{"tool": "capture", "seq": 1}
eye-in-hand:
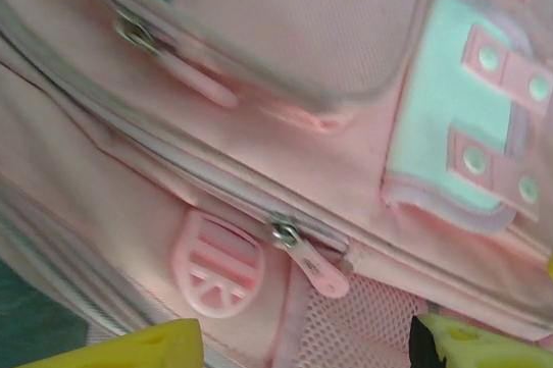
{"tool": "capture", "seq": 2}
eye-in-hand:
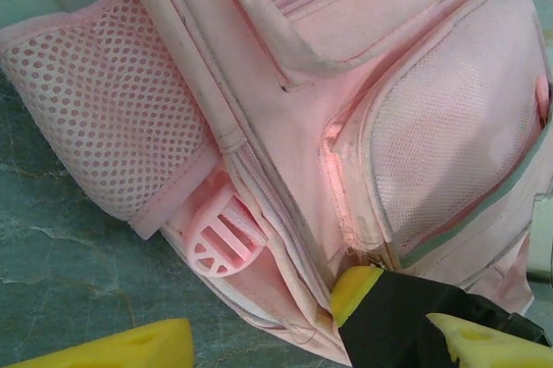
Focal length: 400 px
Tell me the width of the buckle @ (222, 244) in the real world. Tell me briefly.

From the image, the width of the buckle @ (222, 244) is estimated at 3.1 centimetres.

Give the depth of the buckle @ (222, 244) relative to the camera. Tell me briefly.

The estimated depth of the buckle @ (222, 244) from the camera is 17.1 centimetres.

